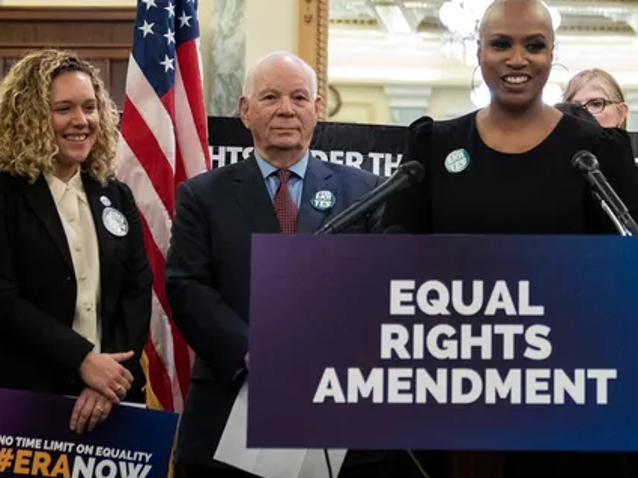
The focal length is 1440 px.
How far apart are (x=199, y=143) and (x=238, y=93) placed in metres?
4.48

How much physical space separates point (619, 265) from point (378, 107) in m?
16.9

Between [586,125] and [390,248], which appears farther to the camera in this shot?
[586,125]

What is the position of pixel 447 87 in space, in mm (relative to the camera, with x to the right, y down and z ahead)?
(1664, -1962, 18629)

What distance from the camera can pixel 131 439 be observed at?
281 centimetres

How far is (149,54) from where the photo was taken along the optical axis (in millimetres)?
4671

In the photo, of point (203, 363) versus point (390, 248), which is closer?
point (390, 248)

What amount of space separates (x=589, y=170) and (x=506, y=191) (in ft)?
0.82

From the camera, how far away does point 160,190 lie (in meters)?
4.35

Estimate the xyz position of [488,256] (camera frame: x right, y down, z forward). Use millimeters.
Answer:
(238, 25, 2026)

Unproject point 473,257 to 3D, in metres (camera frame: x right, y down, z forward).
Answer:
(0.22, 0.03, 2.03)

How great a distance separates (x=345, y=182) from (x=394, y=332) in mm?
1182

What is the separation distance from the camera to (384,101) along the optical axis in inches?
742

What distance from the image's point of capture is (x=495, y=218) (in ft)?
8.08

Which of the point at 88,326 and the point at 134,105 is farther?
the point at 134,105

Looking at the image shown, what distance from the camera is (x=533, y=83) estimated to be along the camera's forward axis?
2.47 m

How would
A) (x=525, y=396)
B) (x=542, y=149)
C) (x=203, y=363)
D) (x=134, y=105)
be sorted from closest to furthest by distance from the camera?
(x=525, y=396)
(x=542, y=149)
(x=203, y=363)
(x=134, y=105)

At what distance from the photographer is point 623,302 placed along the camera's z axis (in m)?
2.01

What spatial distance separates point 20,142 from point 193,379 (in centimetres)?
59

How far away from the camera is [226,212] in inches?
121

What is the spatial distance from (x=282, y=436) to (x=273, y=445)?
19 millimetres

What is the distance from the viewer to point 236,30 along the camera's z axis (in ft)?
29.8

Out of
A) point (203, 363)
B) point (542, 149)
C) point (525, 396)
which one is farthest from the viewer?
point (203, 363)
